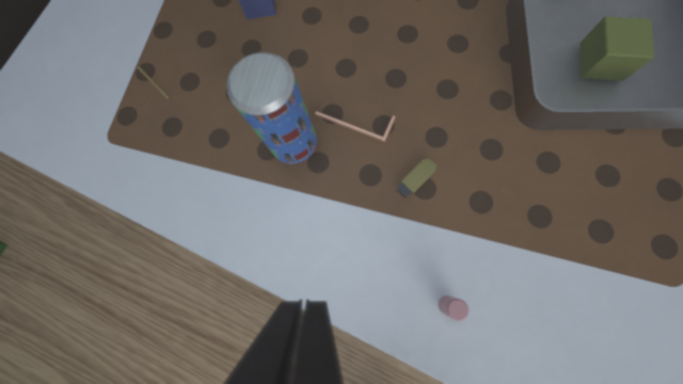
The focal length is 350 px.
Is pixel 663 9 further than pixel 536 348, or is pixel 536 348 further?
pixel 663 9

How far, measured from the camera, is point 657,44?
39.1 centimetres

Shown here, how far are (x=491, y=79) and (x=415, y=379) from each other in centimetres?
95.9

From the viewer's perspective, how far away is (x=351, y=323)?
1.154 ft

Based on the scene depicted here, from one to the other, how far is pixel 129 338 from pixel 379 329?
1.129 m

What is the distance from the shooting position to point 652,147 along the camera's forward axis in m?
0.369

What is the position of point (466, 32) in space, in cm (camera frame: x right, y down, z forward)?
(14.8, -18.8, 41.3)

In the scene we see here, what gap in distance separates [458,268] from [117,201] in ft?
1.246

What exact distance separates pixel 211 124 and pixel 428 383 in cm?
100.7

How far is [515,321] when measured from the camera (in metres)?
0.342

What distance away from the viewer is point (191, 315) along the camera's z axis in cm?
114.5

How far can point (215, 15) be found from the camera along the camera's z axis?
0.442 metres

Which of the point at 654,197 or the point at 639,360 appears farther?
the point at 654,197

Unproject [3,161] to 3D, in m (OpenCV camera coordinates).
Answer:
(-1.264, -0.114, 1.314)

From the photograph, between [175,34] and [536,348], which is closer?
[536,348]

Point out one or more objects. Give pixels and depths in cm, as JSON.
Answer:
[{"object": "cylinder", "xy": [453, 307], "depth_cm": 30.7}, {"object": "cube", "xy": [617, 48], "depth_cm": 34.6}, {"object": "hex key", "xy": [359, 129], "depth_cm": 39.1}, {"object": "plug", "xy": [416, 177], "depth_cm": 37.2}, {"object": "can", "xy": [272, 106], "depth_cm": 26.3}, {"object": "tray", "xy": [564, 66], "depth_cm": 39.2}]

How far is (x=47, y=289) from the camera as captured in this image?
3.924ft

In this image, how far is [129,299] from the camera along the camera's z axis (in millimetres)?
1170
